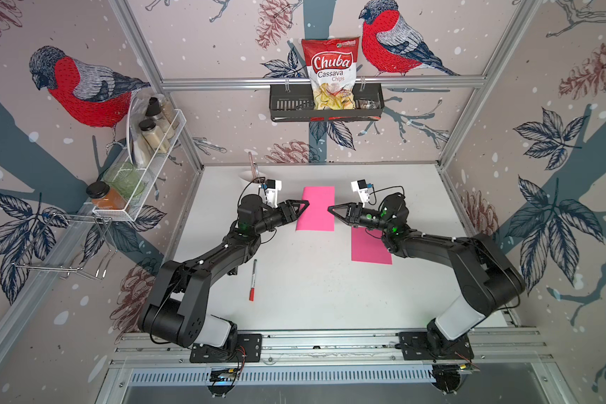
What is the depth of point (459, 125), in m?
1.11
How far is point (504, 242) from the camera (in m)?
0.91
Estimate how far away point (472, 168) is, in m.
1.08
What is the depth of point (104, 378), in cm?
70.7
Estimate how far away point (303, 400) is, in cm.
68.4
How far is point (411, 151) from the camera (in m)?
1.24
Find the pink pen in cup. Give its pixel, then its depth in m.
(253, 166), 1.055 m
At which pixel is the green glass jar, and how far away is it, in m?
(124, 177), 0.704 m
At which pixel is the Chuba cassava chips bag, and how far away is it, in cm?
(331, 62), 81.3 cm
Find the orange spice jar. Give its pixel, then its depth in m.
(102, 196), 0.599 m
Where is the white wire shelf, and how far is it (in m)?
(154, 124), 0.773 m
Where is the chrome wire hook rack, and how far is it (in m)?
(112, 229), 0.755 m
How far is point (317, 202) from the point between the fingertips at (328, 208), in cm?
3.9
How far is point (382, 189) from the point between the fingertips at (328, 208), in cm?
17.7
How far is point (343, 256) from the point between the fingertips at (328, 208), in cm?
23.5
